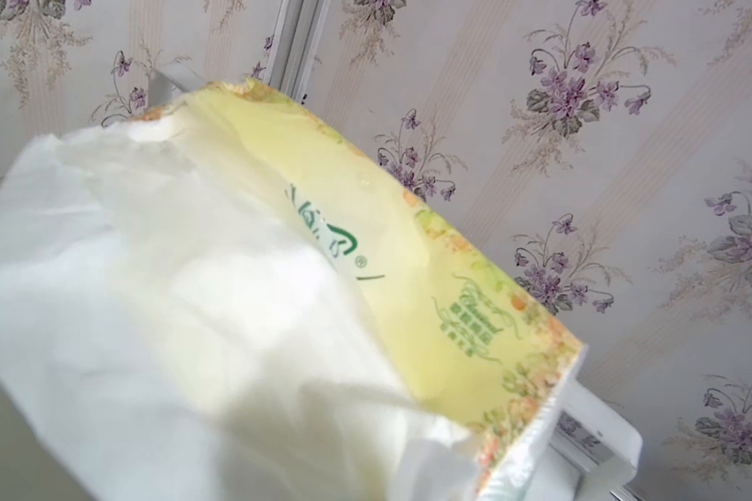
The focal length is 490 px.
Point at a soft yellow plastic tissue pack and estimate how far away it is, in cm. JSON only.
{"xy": [481, 351], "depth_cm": 12.8}
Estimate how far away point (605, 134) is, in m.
0.492
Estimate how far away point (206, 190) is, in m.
0.124
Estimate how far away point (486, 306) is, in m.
0.136
